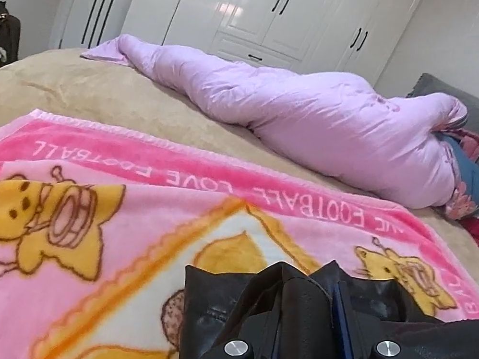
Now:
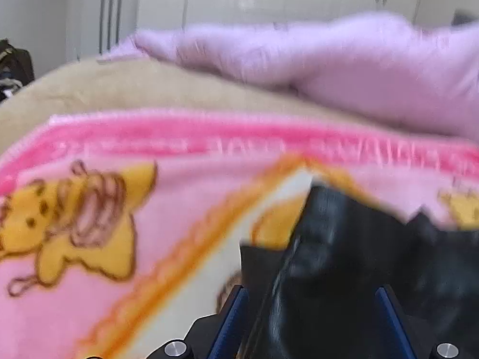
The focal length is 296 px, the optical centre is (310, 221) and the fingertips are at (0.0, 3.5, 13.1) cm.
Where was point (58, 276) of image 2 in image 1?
[36, 267]
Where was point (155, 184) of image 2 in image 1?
[121, 203]
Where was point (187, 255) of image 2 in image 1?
[143, 269]
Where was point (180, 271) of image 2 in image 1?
[136, 281]
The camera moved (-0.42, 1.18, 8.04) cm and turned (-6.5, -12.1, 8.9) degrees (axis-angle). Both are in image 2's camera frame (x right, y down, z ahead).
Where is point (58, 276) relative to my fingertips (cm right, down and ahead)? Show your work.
Match in image 1: (36, 267)
Lens distortion: too large to triangulate
Depth by eye ≈ 19.1 cm
Right of the camera ≈ -22.6 cm
Down from the camera ≈ 4.9 cm
Offset = (right, down, depth) - fingertips = (-22.6, 4.9, 19.1) - (0.0, 3.5, 13.1) = (-22.6, 1.4, 6.0) cm
Would the fingertips close on that exact spot? no
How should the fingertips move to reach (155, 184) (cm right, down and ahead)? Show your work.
Match in image 1: (121, 203)
Lens distortion: too large to triangulate
Depth by eye ≈ 30.3 cm
Right of the camera ≈ -17.7 cm
Down from the camera ≈ -4.3 cm
Offset = (right, down, depth) - fingertips = (-17.7, -4.3, 30.3) - (0.0, 3.5, 13.1) = (-17.7, -7.8, 17.2) cm
Would the fingertips close on that exact spot? no
